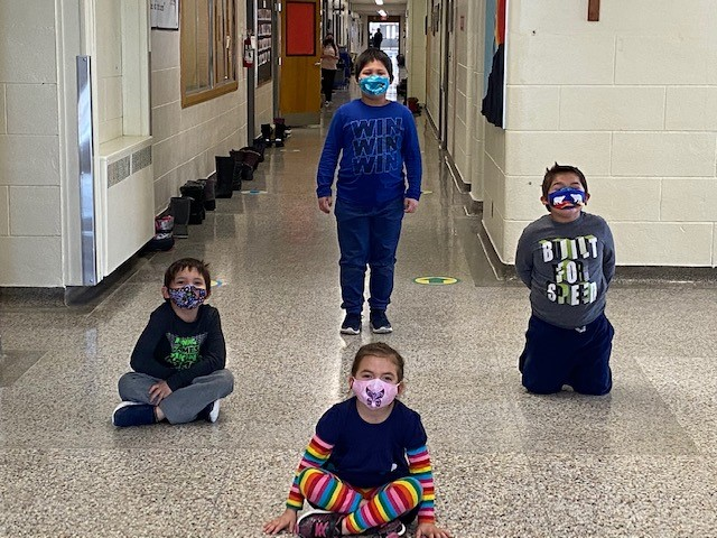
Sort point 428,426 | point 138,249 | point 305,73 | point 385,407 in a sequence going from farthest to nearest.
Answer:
point 305,73, point 138,249, point 428,426, point 385,407

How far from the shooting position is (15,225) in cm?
622

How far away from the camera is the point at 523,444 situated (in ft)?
13.7

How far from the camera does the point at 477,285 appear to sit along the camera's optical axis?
6.91m

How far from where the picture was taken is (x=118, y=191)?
6668 millimetres

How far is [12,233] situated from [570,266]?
3001 mm

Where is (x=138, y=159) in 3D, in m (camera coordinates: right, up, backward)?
(-1.27, 0.63, -7.20)

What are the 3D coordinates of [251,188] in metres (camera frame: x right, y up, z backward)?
(-0.98, 0.74, -11.46)

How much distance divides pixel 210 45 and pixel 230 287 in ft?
15.6

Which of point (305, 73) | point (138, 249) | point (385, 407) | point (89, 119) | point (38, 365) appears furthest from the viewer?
point (305, 73)

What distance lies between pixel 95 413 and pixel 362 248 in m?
1.72

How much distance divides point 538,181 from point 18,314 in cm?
284

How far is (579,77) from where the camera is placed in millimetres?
6723

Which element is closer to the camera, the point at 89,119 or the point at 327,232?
the point at 89,119

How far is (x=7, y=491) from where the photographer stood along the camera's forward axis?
3.68 m

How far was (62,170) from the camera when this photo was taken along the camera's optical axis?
20.2 feet

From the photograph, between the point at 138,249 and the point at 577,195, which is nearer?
the point at 577,195

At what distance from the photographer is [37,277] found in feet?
20.6

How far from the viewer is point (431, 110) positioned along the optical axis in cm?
2017

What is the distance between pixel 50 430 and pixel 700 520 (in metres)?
2.16

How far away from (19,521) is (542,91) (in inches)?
164

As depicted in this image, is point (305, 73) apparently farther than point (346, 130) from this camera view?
Yes

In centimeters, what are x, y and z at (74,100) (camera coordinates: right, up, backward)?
(-139, 83, -613)
